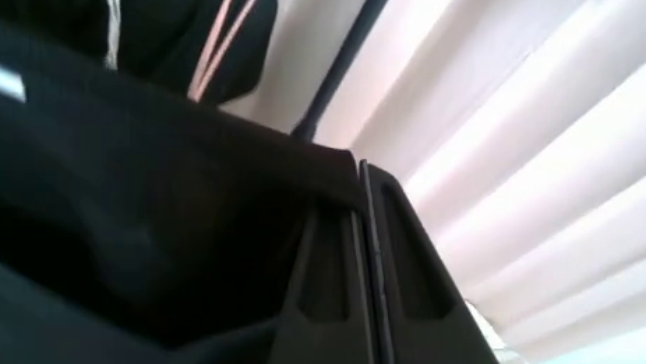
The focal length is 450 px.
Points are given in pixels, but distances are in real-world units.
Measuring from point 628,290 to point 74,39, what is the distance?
3.876 feet

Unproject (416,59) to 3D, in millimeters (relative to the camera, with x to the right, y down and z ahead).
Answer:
(159, -207, 777)

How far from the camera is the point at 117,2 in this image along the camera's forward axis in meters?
0.480

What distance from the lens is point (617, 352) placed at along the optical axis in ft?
3.797

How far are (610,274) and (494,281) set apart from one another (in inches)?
9.95

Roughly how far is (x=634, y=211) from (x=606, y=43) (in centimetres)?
37.7

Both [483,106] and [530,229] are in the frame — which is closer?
[483,106]

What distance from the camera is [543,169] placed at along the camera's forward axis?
0.829 metres

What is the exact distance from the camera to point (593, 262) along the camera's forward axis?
98.8 cm

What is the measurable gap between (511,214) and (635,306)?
443mm

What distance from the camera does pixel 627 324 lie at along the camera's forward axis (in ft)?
3.667

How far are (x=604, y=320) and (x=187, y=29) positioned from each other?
1177 mm

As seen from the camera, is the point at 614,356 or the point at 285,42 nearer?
the point at 285,42

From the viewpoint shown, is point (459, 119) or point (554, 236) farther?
point (554, 236)

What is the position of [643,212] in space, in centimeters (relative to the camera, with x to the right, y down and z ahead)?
(60.9, 5.9, 85.4)

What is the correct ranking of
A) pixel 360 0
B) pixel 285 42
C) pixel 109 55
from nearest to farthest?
pixel 109 55, pixel 360 0, pixel 285 42

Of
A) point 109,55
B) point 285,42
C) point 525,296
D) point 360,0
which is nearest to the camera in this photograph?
point 109,55

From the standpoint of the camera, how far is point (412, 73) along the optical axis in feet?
2.602

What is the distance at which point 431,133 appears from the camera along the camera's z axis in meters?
0.811

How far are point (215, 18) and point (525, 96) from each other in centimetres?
49.5

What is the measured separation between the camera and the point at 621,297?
3.458 ft

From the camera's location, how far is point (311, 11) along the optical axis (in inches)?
29.09

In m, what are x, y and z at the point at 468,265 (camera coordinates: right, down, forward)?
(0.363, 0.209, 1.124)
